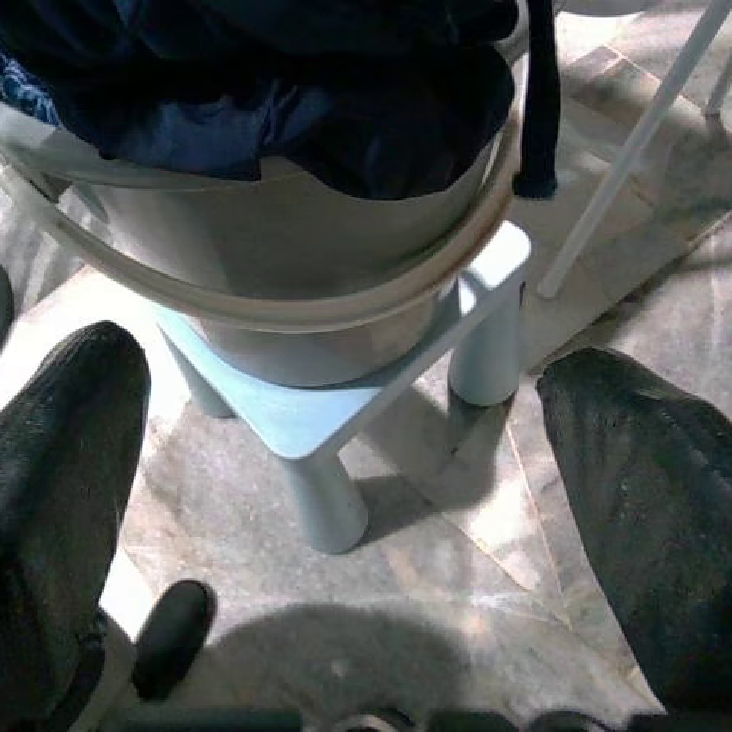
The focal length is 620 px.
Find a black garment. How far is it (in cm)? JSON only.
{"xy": [385, 95], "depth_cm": 20.6}
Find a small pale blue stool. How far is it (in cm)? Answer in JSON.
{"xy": [304, 426], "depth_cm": 51.9}
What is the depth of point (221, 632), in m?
0.702
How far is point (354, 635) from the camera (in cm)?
67.7
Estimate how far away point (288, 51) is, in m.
0.190
